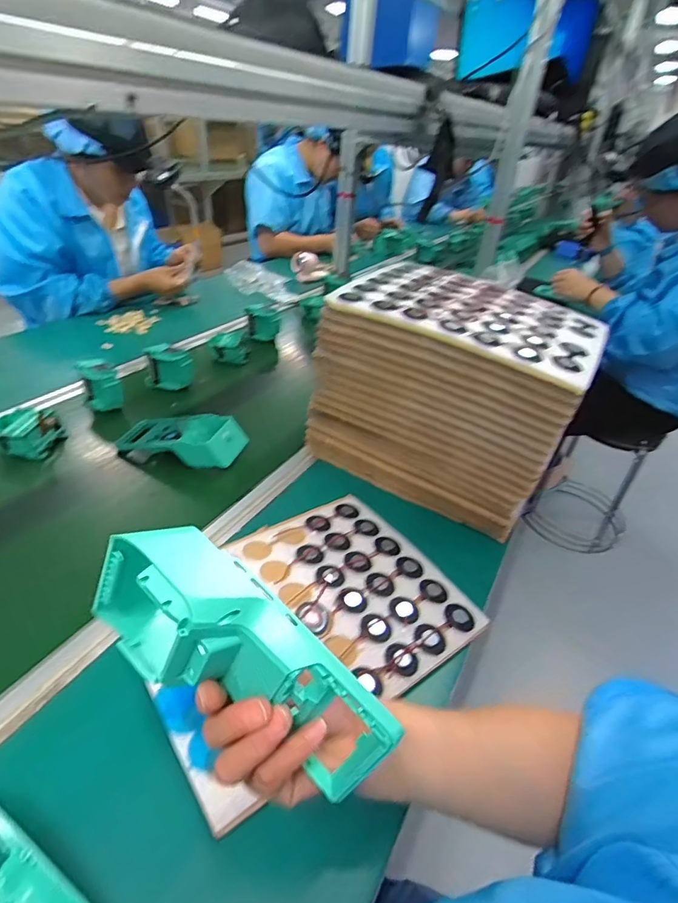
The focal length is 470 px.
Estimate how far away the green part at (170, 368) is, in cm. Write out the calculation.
Edges: (148, 367), (194, 367)
Actual size: about 8.4 cm
Apparent size = 194 - 148 = 46 px
Distance = focal length * actual size / apparent size = 470 * 8.4 / 46 = 85.8 cm
